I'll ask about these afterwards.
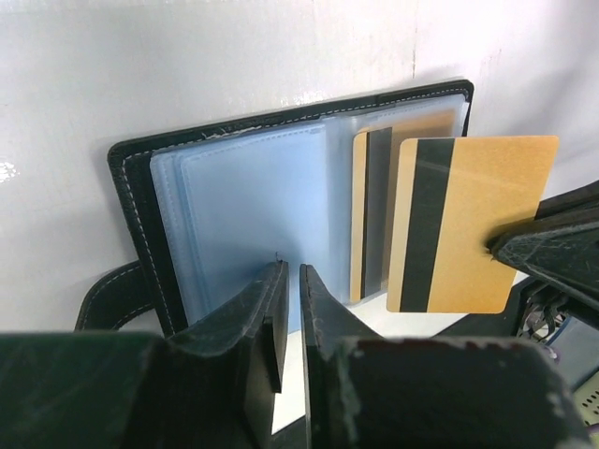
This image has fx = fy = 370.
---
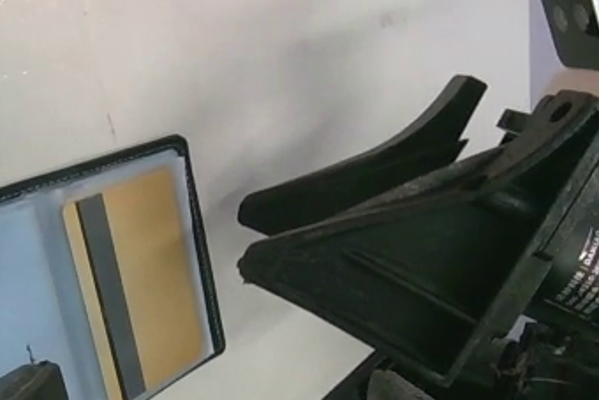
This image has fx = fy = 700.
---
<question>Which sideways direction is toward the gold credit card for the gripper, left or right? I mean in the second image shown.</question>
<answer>left</answer>
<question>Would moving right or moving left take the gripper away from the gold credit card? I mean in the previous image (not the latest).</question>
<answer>left</answer>
